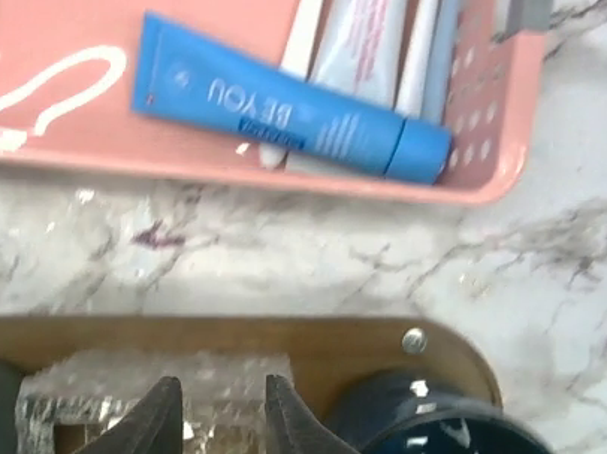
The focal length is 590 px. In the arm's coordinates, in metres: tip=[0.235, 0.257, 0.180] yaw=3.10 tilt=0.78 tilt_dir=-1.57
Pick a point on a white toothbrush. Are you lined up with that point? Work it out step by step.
White toothbrush: at (296, 57)
Going straight down, the gripper lands at: (250, 330)
Error right in the image ~ 0.025 m
Error up in the image ~ 0.133 m
Image right, in the arm's axes = (cos(yaw), sin(yaw)) = (cos(3.10), sin(3.10)) = (-0.999, 0.042)
Image up, in the arm's axes = (-sin(yaw), cos(yaw)) = (-0.042, -0.999)
Move = error right * image right + error up * image up = 0.025 * (-0.999, 0.042) + 0.133 * (-0.042, -0.999) = (-0.031, -0.132) m
Target = tip + move = (0.235, 0.257) + (-0.031, -0.132) = (0.204, 0.125) m
Length of the move = sqrt((-0.031)**2 + (-0.132)**2) = 0.136 m
Lined up (within 0.02 m)? 0.136 >= 0.02, so no
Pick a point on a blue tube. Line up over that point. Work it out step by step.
Blue tube: at (193, 79)
Going straight down, the gripper lands at: (250, 330)
Error right in the image ~ -0.023 m
Error up in the image ~ 0.118 m
Image right, in the arm's axes = (cos(yaw), sin(yaw)) = (cos(3.10), sin(3.10)) = (-0.999, 0.042)
Image up, in the arm's axes = (-sin(yaw), cos(yaw)) = (-0.042, -0.999)
Move = error right * image right + error up * image up = -0.023 * (-0.999, 0.042) + 0.118 * (-0.042, -0.999) = (0.018, -0.119) m
Target = tip + move = (0.235, 0.257) + (0.018, -0.119) = (0.253, 0.138) m
Length of the move = sqrt(0.018**2 + (-0.119)**2) = 0.120 m
Lined up already (within 0.02 m)? 0.120 >= 0.02, so no
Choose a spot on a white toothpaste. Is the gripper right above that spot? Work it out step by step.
White toothpaste: at (359, 48)
Going straight down, the gripper lands at: (250, 330)
Error right in the image ~ 0.055 m
Error up in the image ~ 0.132 m
Image right, in the arm's axes = (cos(yaw), sin(yaw)) = (cos(3.10), sin(3.10)) = (-0.999, 0.042)
Image up, in the arm's axes = (-sin(yaw), cos(yaw)) = (-0.042, -0.999)
Move = error right * image right + error up * image up = 0.055 * (-0.999, 0.042) + 0.132 * (-0.042, -0.999) = (-0.060, -0.130) m
Target = tip + move = (0.235, 0.257) + (-0.060, -0.130) = (0.175, 0.127) m
Length of the move = sqrt((-0.060)**2 + (-0.130)**2) = 0.143 m
Lined up (within 0.02 m)? 0.143 >= 0.02, so no
